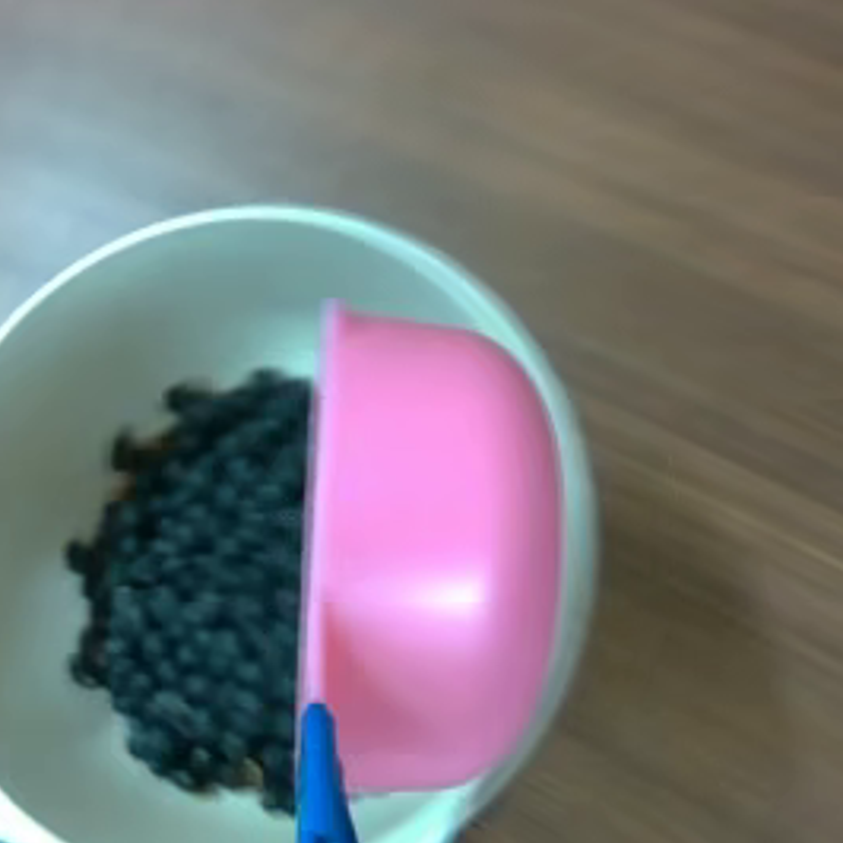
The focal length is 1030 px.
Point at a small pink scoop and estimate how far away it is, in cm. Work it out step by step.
Location: (432, 594)
Edges: (417, 788), (448, 327)
Size in the image = √((448 − 417)² + (788 − 327)²) = 462 px
Actual size ≈ 6.2 cm
Distance = focal length × actual size ÷ size in the image = 1030 × 6.2 ÷ 462 = 13.8 cm
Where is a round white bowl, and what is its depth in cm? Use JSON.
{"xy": [185, 305], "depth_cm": 28.8}
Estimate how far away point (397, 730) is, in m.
0.130
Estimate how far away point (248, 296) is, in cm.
28.7
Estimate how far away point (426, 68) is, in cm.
36.4
